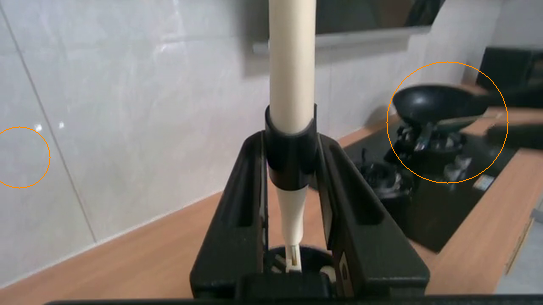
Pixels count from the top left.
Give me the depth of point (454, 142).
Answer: Close to 0.918 m.
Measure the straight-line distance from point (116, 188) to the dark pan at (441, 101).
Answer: They're about 1.116 m apart.
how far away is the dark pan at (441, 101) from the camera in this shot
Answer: Roughly 1.040 m from the viewpoint.
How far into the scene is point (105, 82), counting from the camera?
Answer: I'd say 0.528 m.
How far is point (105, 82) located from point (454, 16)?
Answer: Approximately 1.543 m.
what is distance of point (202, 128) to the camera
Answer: It's 0.696 m away.
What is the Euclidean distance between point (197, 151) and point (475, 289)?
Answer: The distance is about 0.639 m.
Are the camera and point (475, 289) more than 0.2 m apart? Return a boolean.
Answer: True
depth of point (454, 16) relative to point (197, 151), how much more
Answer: Point (454, 16) is 0.614 m farther back.
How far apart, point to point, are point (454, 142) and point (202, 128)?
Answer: Just about 0.820 m.
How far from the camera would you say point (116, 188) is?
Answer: That's 0.609 m.
